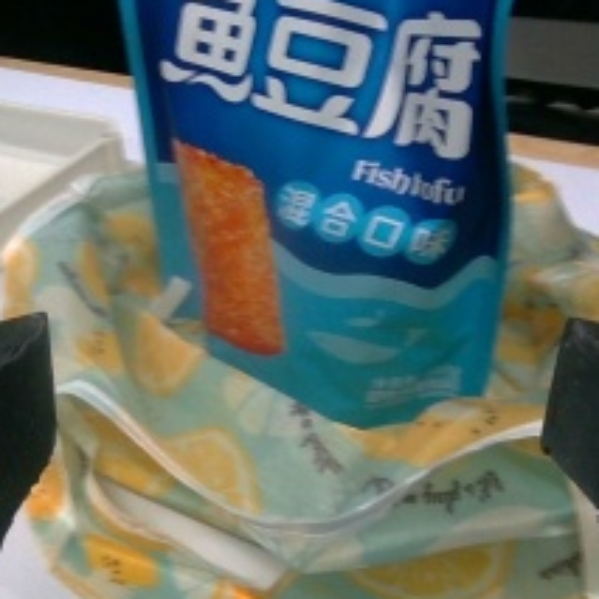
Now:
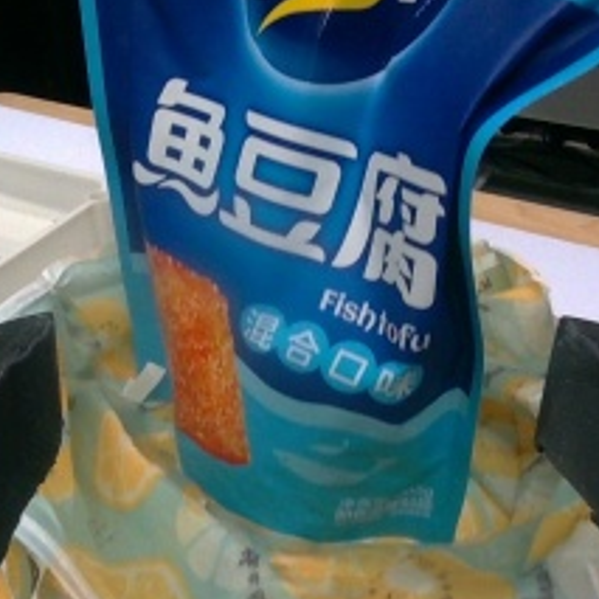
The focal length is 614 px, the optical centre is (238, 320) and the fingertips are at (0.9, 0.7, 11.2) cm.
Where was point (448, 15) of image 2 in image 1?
out of view
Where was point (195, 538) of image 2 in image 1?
[245, 400]
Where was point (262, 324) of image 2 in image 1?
[298, 201]
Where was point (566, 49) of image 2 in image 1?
out of view
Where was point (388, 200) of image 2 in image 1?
[420, 61]
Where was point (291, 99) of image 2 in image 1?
out of view
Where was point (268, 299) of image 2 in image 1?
[303, 175]
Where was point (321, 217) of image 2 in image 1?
[353, 91]
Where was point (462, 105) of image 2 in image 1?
out of view
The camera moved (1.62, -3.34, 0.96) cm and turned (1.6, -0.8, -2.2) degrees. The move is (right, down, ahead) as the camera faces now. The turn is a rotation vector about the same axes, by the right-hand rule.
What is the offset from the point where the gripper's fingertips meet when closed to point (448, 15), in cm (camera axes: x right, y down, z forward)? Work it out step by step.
Match in image 1: out of view, so can't triangulate
Estimated depth ≈ 14.2 cm
Right of the camera = (x − centre x) × depth ÷ focal length = (448 − 238) × 14.2 ÷ 614 = 4.9 cm
Down from the camera = (y − centre y) × depth ÷ focal length = (15 − 320) × 14.2 ÷ 614 = -7.1 cm
Offset = (right, down, depth) − fingertips = (4.9, -7.1, 14.2) − (0.9, 0.7, 11.2) = (4.0, -7.8, 3.0) cm
If I closed now, would that point be between the fingertips? no
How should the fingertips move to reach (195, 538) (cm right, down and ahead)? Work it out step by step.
Match in image 1: (245, 400)
Lens distortion: small
Without the rotation = (245, 400) rotated by (-1.6, 0.8, 2.2) degrees = (250, 418)
Shift in y = 418 − 538 = -120 px
Pixels from centre = 418 − 320 = 98 px
Depth = (focal length × move down − pixels from centre × move ahead) ÷ shift = (614 × (-3.34) − 98 × 0.96) ÷ (-120) = (-2050.76 − 94.08) ÷ (-120) = -2144.84 ÷ (-120) = 17.9 cm
Right of the camera = (x − centre x) × depth ÷ focal length = (195 − 238) × 17.9 ÷ 614 = -1.3 cm
Down from the camera = (y − centre y) × depth ÷ focal length = (538 − 320) × 17.9 ÷ 614 = 6.4 cm
Offset = (right, down, depth) − fingertips = (-1.3, 6.4, 17.9) − (0.9, 0.7, 11.2) = (-2.2, 5.7, 6.7) cm
If I closed now, would that point be between the fingertips? no
